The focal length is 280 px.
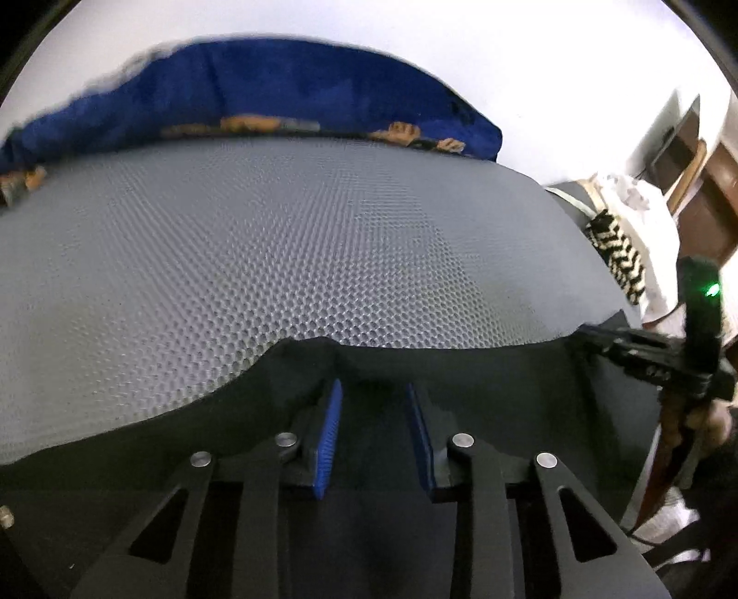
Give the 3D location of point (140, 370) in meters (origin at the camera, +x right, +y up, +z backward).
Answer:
(-0.112, -0.029, -0.104)

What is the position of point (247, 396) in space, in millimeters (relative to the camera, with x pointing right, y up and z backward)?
(-51, -36, -107)

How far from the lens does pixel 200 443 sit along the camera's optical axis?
0.09 metres

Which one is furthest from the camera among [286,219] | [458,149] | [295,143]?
[458,149]

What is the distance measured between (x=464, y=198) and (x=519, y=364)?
220 millimetres

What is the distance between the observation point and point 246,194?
7.54 inches

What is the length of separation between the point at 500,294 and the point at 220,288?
0.21 m

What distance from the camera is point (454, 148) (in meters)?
0.37

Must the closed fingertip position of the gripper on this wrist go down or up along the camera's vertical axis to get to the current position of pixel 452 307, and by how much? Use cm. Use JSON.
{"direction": "up", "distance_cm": 3.7}

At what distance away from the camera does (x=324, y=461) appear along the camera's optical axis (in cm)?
7.1

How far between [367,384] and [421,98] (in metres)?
0.34

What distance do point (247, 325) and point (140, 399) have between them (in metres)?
0.07

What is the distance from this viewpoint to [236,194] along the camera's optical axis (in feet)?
0.62

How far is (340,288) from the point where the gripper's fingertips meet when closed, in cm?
6.7

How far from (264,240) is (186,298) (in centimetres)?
6.4

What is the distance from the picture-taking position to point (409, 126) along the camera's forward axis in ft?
0.99

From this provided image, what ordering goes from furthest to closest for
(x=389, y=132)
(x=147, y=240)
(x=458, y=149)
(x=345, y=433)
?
1. (x=458, y=149)
2. (x=389, y=132)
3. (x=147, y=240)
4. (x=345, y=433)

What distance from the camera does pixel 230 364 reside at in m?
0.12

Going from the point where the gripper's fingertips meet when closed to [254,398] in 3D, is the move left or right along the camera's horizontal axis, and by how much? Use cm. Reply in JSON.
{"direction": "left", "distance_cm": 4.7}

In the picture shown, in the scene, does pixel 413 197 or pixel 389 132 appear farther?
pixel 389 132

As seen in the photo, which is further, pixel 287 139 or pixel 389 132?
pixel 389 132

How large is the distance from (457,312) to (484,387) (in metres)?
0.06

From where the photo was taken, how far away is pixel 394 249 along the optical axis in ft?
0.69

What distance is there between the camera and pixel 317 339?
0.442ft

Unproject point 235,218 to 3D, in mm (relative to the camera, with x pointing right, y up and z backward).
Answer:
(-93, 65, -175)

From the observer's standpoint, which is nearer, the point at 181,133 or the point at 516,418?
the point at 516,418

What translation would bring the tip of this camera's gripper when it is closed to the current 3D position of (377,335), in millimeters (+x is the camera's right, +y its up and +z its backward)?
(5, 21, -32)
